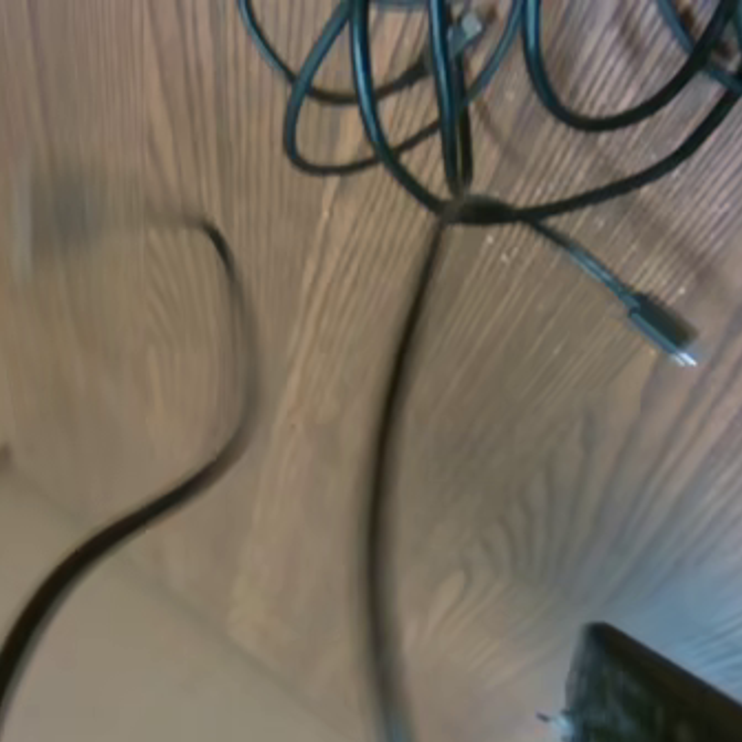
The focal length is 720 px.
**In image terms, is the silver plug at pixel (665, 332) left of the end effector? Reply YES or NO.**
NO.

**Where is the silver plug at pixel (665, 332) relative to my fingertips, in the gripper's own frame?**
Right: 15.9 cm, down: 2.9 cm, forward: 21.0 cm.

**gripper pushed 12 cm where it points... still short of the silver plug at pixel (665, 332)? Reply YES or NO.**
YES.

